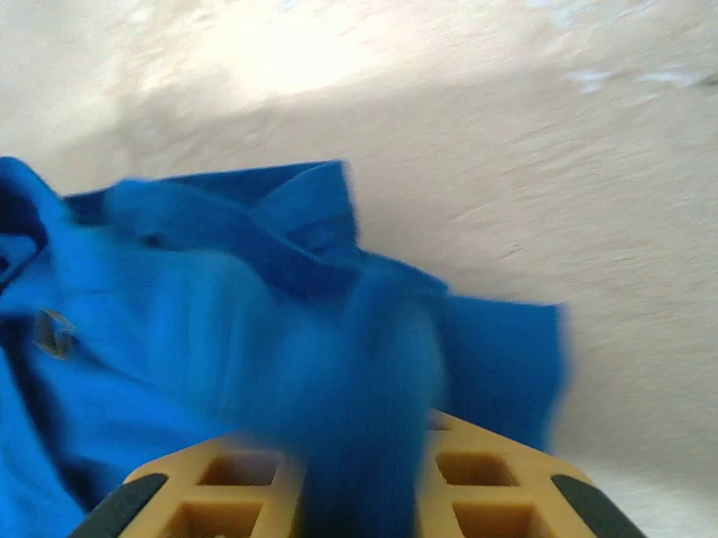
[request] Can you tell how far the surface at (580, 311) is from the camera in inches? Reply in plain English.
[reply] Maybe 4.3 inches.
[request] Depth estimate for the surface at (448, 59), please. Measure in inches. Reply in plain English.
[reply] It's about 5.0 inches away.
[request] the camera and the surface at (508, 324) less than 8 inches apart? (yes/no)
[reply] Yes.
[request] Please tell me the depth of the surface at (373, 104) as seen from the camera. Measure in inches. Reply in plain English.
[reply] Looks like 5.5 inches.
